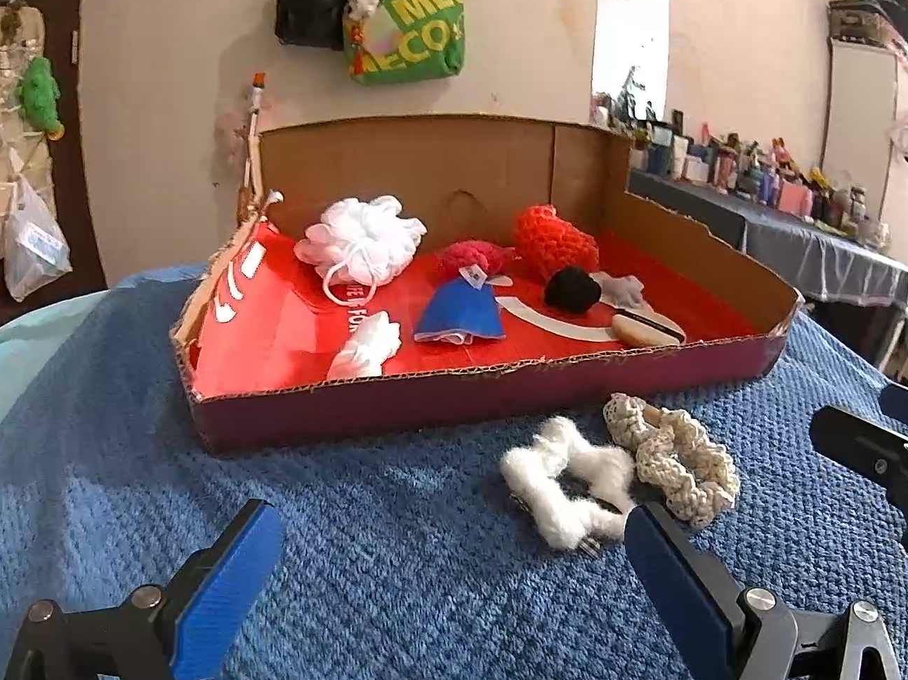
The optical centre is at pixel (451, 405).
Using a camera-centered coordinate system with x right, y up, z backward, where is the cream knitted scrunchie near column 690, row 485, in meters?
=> (0.101, -0.043, -0.159)
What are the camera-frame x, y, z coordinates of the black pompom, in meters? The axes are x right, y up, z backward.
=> (0.088, 0.066, -0.298)
